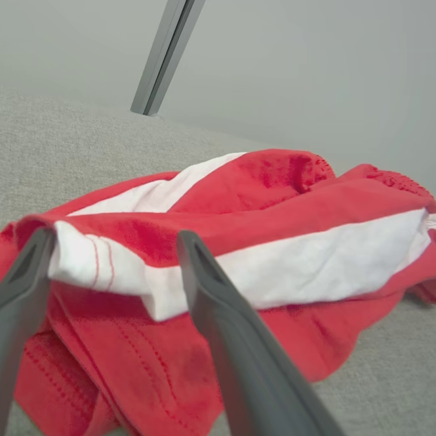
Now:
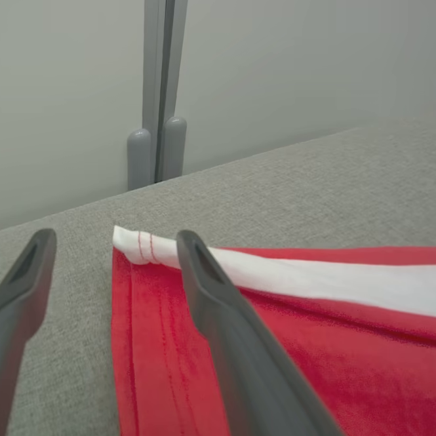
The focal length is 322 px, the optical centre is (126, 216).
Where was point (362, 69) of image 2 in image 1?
[298, 133]
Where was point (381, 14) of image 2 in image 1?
[320, 96]
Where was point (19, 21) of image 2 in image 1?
out of view
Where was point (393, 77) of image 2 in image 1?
[320, 150]
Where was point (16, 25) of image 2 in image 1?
out of view
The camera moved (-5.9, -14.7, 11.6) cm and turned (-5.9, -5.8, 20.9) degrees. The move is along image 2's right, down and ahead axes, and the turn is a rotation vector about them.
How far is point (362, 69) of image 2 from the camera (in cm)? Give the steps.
Match in image 1: (298, 133)
Lens distortion: too large to triangulate
Estimated depth ~ 55.9 cm
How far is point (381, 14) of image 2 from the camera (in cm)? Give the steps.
Match in image 1: (320, 96)
Lens distortion: too large to triangulate
Estimated depth ~ 49.7 cm
